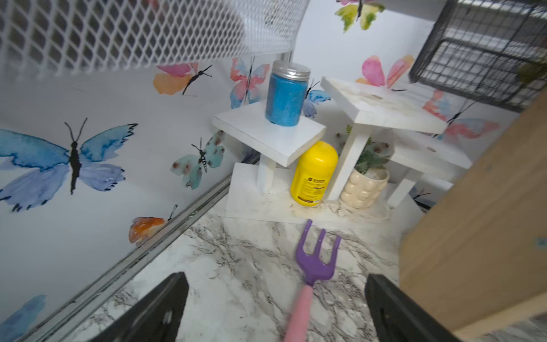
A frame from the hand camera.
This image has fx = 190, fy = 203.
(1) how far do the fingers have to go forward to get to the purple garden fork at 318,260
Give it in centimetres. No need to be exact.
Solution: 17
(2) Is the purple garden fork at 318,260 positioned to the left or right of the gripper in this frame?
Solution: right
